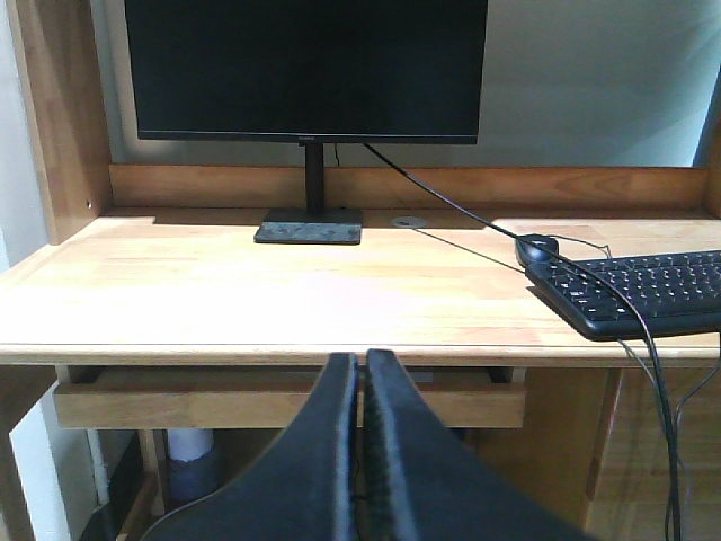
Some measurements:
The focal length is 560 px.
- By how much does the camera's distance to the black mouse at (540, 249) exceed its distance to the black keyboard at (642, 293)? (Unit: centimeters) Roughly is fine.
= 11
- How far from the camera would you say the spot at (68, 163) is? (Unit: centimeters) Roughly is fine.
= 90
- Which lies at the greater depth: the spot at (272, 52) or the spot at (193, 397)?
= spot at (272, 52)
